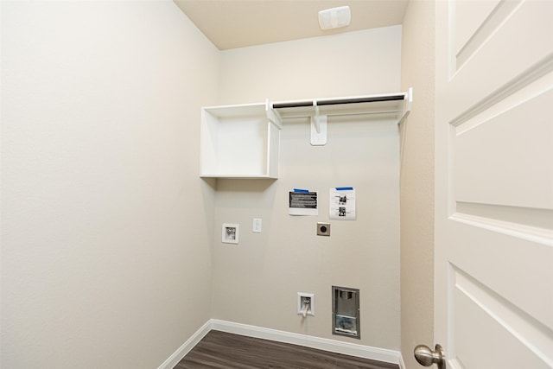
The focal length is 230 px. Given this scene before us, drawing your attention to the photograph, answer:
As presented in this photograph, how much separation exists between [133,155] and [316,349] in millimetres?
2023

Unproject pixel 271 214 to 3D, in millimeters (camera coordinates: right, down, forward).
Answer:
(-43, 276, 2105)

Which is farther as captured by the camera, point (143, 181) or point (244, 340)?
point (244, 340)

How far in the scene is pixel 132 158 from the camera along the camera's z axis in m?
1.38

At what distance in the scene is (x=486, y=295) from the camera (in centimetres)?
46

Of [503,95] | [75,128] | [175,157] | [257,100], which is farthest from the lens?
[257,100]

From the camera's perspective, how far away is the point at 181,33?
176 centimetres

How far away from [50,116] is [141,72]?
1.99 feet

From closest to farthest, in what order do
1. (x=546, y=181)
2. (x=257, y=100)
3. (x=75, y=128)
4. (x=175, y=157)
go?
(x=546, y=181), (x=75, y=128), (x=175, y=157), (x=257, y=100)

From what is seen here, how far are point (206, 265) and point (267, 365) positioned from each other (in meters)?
0.93

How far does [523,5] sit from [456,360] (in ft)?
2.47

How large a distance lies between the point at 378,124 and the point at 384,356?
1840mm

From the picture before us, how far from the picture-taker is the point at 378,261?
6.08ft

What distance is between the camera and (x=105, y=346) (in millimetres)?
1229

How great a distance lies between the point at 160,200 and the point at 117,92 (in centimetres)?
70

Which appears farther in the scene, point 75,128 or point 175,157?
point 175,157

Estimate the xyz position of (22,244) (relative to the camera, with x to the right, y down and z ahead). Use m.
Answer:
(-1.00, 0.24, 0.91)

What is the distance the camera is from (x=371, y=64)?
191cm

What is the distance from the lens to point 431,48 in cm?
110

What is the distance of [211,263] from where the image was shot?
2203 mm

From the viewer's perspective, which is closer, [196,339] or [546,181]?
[546,181]

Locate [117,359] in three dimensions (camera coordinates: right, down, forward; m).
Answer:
(-0.89, 0.98, 1.30)

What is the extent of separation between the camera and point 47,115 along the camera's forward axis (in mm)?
982
